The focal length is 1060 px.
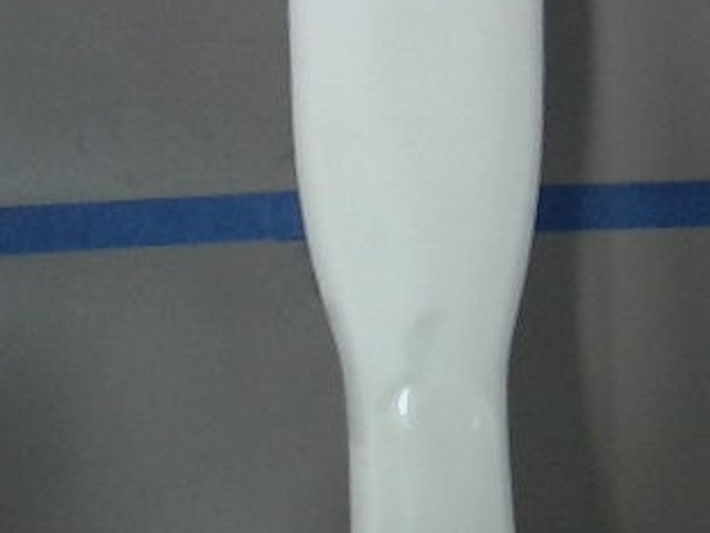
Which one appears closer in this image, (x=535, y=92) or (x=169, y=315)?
(x=535, y=92)

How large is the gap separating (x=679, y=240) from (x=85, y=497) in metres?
0.138

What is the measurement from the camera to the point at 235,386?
0.731 ft

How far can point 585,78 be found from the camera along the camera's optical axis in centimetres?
22.7

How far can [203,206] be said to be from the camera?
22.2 centimetres

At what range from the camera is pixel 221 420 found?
0.223 meters

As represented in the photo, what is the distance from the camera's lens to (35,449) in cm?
22.0

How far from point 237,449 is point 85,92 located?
0.081 meters

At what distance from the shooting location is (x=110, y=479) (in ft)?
0.726

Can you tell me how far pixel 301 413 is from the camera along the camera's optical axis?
224 mm

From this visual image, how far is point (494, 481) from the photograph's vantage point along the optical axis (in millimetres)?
146

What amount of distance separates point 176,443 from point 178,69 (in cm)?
7.8

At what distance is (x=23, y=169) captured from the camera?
0.722ft

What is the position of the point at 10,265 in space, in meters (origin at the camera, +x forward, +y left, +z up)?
(0.220, 0.072, 0.000)

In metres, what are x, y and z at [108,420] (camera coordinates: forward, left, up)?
(0.221, 0.052, -0.032)

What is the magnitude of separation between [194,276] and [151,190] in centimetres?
2.0

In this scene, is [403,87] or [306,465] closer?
[403,87]

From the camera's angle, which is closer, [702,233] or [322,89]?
[322,89]

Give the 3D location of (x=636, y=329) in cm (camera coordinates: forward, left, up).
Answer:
(22.8, -6.1, -1.4)
